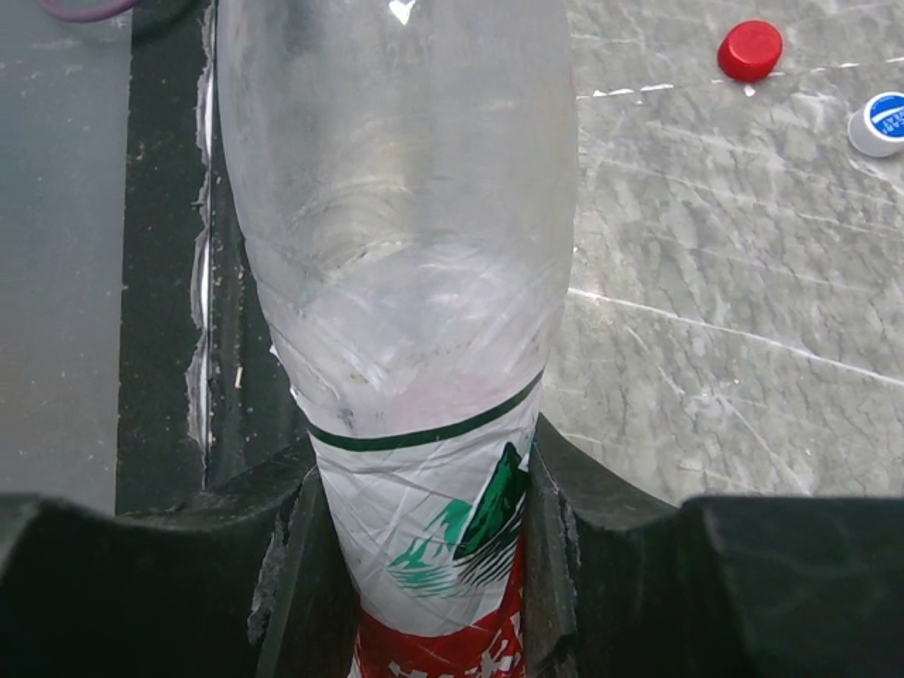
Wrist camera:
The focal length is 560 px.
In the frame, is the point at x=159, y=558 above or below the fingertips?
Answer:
below
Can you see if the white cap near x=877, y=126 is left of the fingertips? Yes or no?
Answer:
no
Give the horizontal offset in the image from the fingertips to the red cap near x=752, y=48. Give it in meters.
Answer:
right 0.164
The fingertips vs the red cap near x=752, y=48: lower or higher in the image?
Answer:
lower
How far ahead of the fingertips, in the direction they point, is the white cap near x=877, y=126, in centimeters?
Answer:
18.9
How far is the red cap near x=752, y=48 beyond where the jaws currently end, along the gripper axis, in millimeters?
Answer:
237
